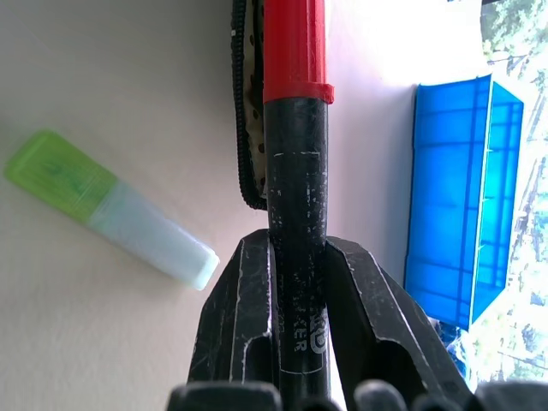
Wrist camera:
The z-distance from the camera to the red marker at pixel (294, 128) is 3 inches.
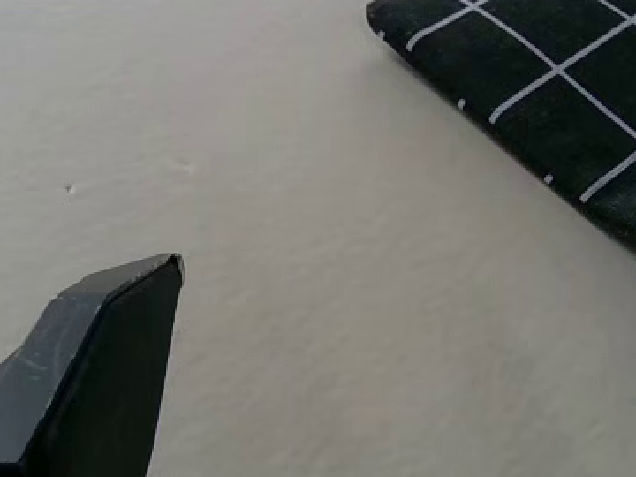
The z-distance from the camera to the point at (221, 140) is 7 inches.
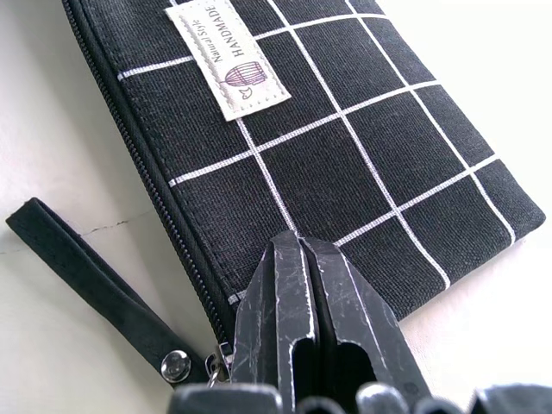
The z-distance from the camera to the point at (417, 219) is 5 inches.
